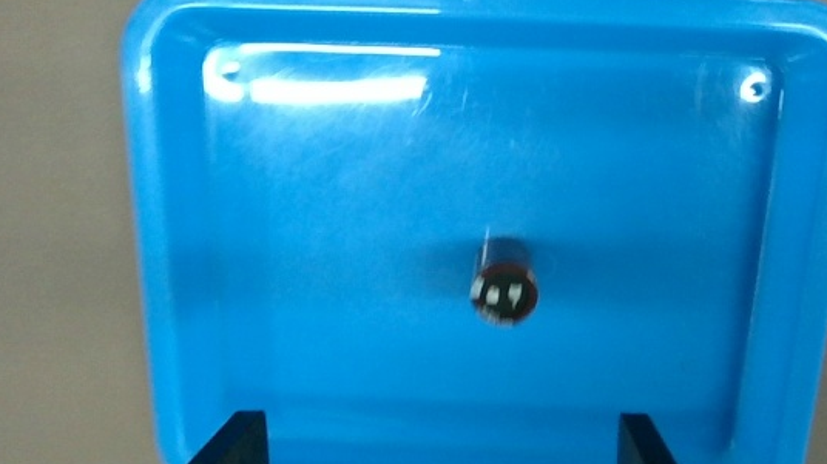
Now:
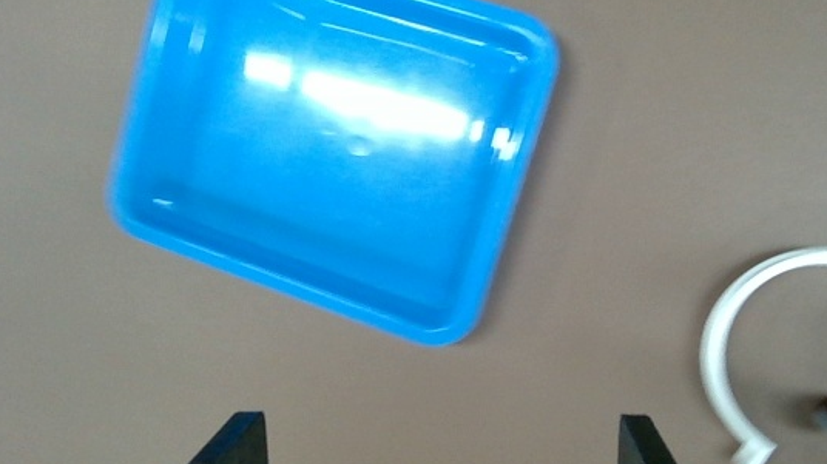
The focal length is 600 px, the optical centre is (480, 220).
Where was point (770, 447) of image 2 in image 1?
out of view
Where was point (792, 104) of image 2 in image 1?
out of view
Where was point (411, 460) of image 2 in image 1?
out of view
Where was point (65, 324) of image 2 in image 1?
out of view
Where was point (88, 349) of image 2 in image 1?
out of view
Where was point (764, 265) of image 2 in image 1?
out of view
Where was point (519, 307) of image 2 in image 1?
out of view
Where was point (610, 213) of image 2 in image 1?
out of view
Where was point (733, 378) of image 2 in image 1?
out of view
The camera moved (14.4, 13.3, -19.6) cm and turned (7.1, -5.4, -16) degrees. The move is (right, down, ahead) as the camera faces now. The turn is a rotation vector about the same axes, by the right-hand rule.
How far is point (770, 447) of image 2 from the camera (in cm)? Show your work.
In image 1: out of view, so can't triangulate
Depth by eye: about 44.3 cm
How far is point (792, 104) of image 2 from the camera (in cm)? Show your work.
In image 1: out of view, so can't triangulate
Depth by eye: about 44.1 cm
